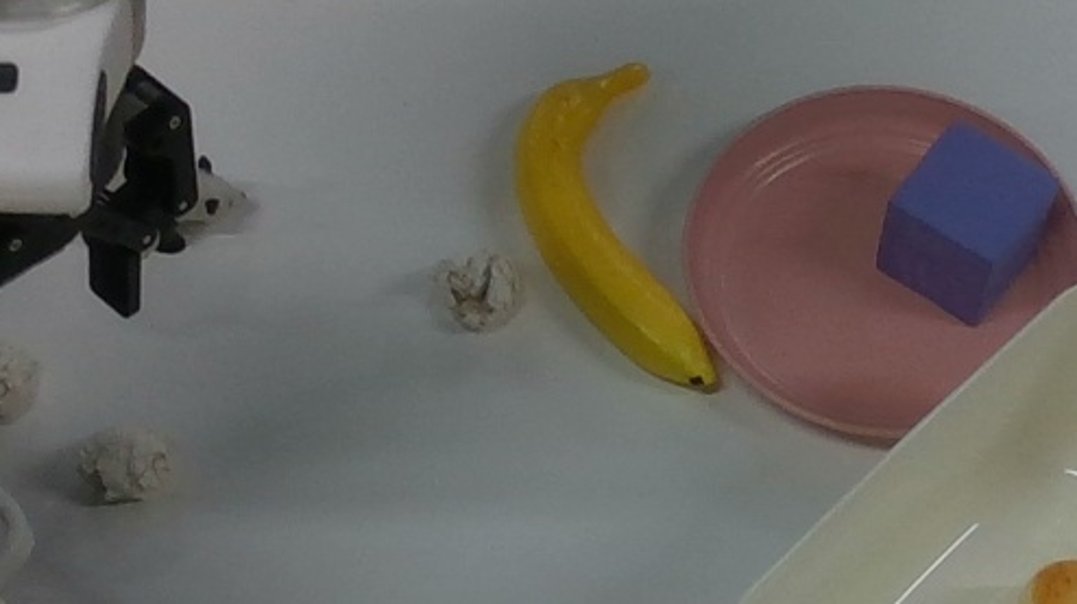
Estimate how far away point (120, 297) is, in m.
0.763
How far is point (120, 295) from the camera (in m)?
0.761
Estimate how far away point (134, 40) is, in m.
0.605
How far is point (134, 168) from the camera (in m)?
0.738
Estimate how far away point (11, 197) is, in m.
0.554
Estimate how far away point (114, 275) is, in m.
0.756
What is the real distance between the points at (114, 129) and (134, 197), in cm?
10.1
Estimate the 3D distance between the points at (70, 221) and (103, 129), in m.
0.060
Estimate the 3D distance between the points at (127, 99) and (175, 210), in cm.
5.5
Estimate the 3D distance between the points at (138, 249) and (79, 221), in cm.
6.0
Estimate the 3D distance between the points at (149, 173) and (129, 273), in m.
0.040
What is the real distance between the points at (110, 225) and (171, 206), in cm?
3.7
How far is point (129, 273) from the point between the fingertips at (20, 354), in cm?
5.2
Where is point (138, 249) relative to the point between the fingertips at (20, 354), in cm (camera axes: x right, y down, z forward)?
4.6, -4.0, -0.3
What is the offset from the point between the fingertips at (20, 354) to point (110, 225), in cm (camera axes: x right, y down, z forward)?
4.6, -4.4, -4.0
